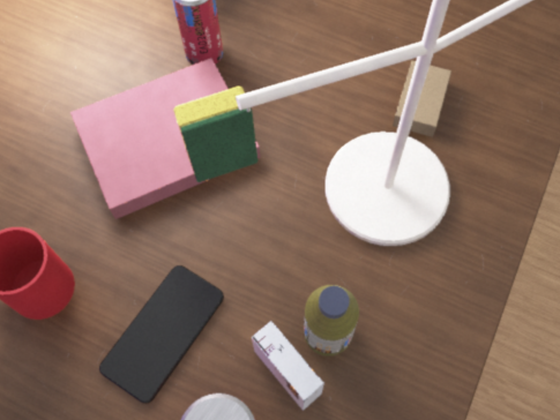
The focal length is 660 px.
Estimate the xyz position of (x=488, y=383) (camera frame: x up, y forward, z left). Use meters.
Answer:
(-0.438, 1.656, -0.527)

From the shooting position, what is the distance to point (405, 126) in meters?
0.69

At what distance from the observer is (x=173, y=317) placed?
2.517 feet

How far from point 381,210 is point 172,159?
26.8 centimetres

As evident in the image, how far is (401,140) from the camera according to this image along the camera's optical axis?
713 mm

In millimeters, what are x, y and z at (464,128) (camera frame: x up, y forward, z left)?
(109, 874, -249)

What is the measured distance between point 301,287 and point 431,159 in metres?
0.24

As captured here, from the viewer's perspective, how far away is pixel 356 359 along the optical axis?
2.465 ft

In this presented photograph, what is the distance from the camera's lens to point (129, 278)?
31.36 inches

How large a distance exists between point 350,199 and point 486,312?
0.21 metres

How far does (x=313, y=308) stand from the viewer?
0.67m

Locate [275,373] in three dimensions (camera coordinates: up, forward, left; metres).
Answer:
(-0.177, 0.721, 0.005)

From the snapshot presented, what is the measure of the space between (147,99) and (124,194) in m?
0.14

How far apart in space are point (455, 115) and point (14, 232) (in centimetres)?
57.0

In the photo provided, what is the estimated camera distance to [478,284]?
78.5cm

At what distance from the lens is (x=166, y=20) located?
95.8 centimetres

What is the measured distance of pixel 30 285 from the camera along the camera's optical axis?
693 millimetres
